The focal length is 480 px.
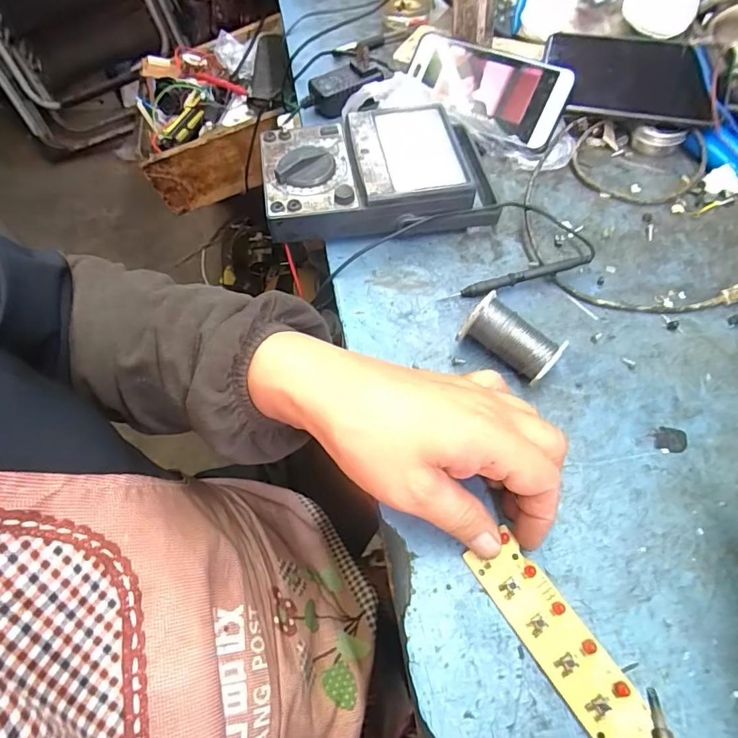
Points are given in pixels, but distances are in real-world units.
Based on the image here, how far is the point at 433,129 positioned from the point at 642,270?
0.730ft

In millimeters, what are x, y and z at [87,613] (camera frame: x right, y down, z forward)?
(-111, 97, 189)

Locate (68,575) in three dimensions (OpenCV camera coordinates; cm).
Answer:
(-11.7, 8.0, 18.5)

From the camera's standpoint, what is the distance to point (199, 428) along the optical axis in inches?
10.19

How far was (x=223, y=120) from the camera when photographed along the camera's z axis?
2.371 ft

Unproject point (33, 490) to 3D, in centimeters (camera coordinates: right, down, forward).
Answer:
(-13.0, 4.7, 18.5)

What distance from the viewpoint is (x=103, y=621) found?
0.194 metres

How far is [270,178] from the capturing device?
39.0cm

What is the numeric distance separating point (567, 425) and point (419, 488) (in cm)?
13.4

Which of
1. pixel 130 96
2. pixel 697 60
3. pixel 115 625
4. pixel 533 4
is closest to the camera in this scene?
pixel 115 625

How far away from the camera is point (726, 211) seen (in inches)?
16.07

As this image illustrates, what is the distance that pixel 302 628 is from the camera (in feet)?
1.005

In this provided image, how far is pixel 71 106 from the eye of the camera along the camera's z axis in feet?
5.992

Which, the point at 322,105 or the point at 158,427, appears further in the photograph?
the point at 322,105

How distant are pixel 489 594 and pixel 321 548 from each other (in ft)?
0.588

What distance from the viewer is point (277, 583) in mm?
320

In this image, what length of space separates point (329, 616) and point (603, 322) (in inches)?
11.54

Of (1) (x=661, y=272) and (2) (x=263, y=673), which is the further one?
(1) (x=661, y=272)

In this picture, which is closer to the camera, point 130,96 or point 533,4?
point 533,4

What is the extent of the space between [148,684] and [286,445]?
143 mm

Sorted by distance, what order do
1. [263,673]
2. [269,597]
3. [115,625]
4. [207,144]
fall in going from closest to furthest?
[115,625] < [263,673] < [269,597] < [207,144]

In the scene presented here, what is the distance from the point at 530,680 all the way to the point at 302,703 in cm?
13.1

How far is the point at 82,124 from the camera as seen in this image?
185.5cm
